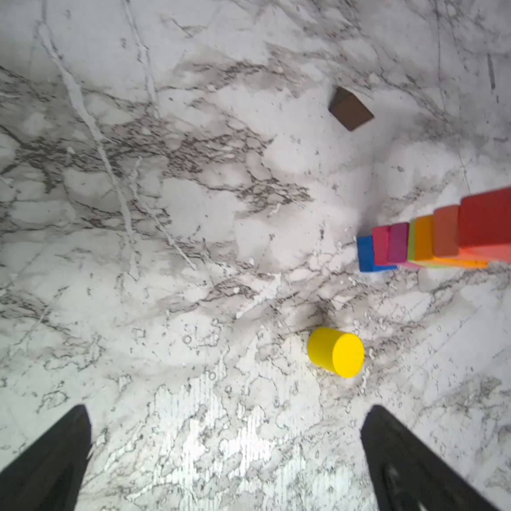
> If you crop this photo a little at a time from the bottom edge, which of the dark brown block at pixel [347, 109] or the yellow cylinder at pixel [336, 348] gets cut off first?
the yellow cylinder
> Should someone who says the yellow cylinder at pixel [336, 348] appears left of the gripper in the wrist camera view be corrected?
yes
